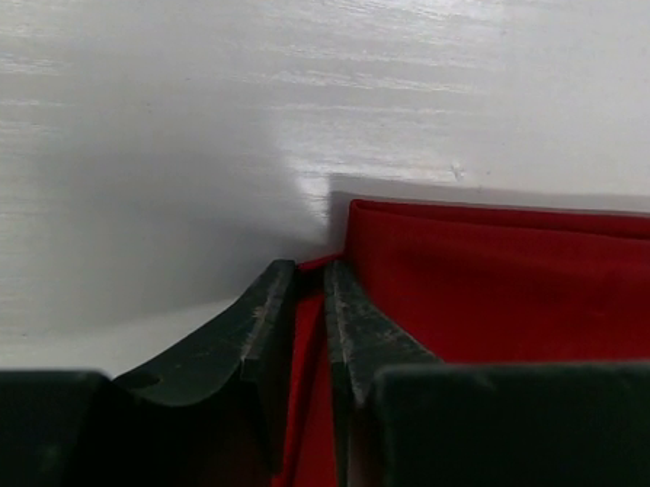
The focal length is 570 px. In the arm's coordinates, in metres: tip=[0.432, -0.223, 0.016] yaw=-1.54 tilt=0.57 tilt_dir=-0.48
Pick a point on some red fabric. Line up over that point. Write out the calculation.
Red fabric: pixel (490, 285)
Where the gripper would land: (308, 269)
Offset right in the image: about 0.054 m
Offset up in the image: about -0.013 m
Image right, in the arm's axes = (cos(yaw), sin(yaw)) = (cos(-1.54), sin(-1.54)) = (0.031, -1.000)
Image up, in the arm's axes = (-sin(yaw), cos(yaw)) = (1.000, 0.031)
Move = offset right * image right + offset up * image up = 0.054 * (0.031, -1.000) + (-0.013) * (1.000, 0.031) = (-0.011, -0.054) m
New position = tip + move = (0.432, -0.223) + (-0.011, -0.054) = (0.421, -0.277) m
Distance to move = sqrt((-0.011)^2 + (-0.054)^2) = 0.055 m
Lined up before the move (within 0.02 m)? 0.055 >= 0.02, so no
